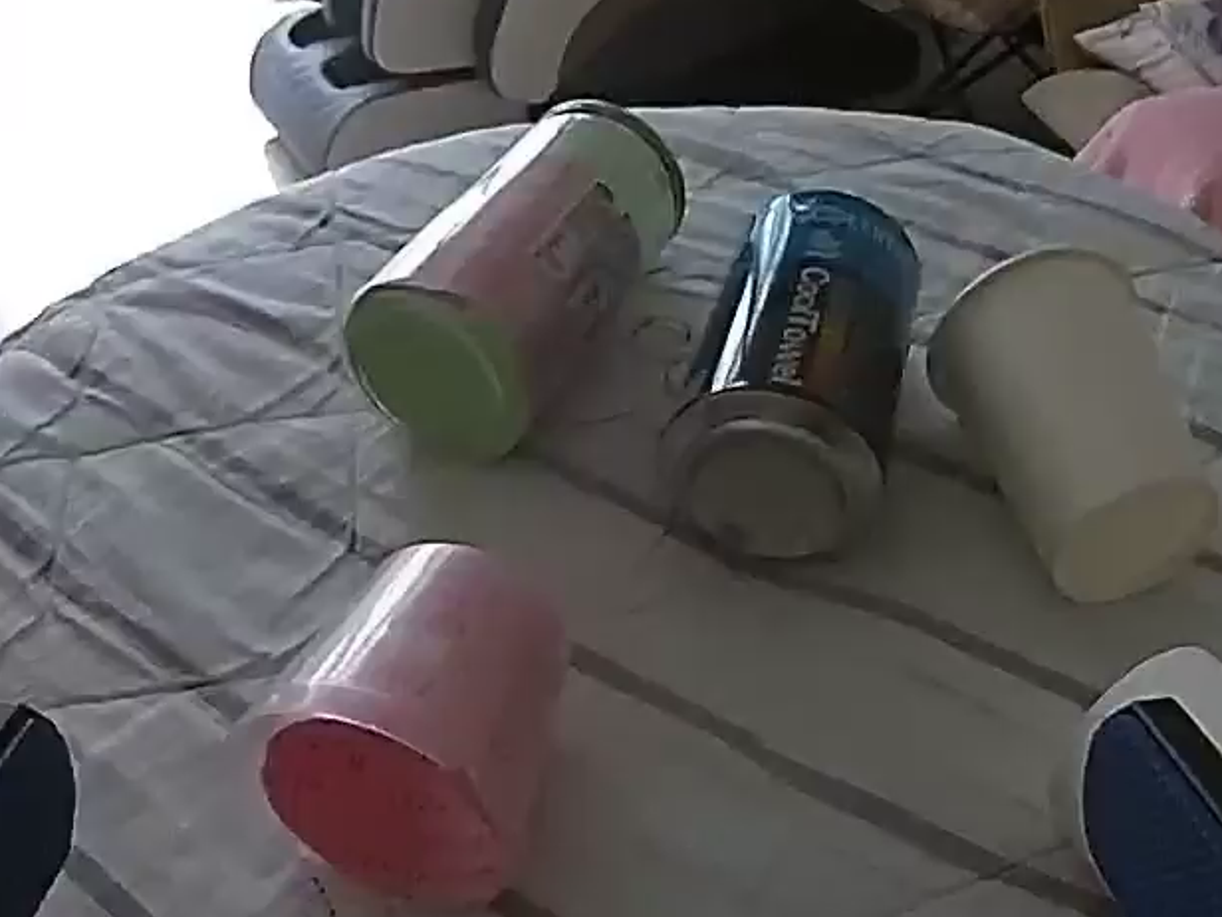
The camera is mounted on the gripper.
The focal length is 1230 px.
1. If a reach ended at the pink cup @ (x=403, y=739) instead of the white cup @ (x=1044, y=354), which way must the arm go to fix it, right or left?
(a) right
(b) left
a
2. A point further along the ray from the blue can @ (x=778, y=443) past the pink cup @ (x=403, y=739) lies on which side of the pink cup @ (x=403, y=739), left or right?
(a) left
(b) right
a
3. Working rightmost-first in the camera view, which should be grasped before the other, the white cup @ (x=1044, y=354) or the blue can @ (x=778, y=443)?
(a) the white cup
(b) the blue can
a
4. Scanning upward from the bottom edge of the image, which of the pink cup @ (x=403, y=739) or the white cup @ (x=1044, y=354) do you hit first?
(a) the pink cup
(b) the white cup
a
